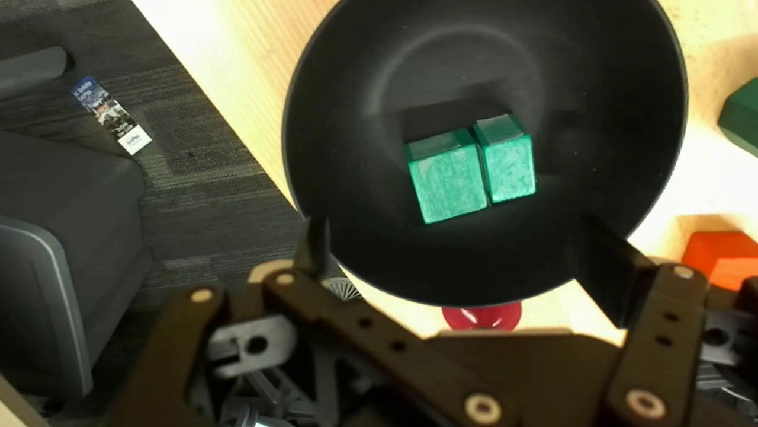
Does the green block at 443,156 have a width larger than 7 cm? no
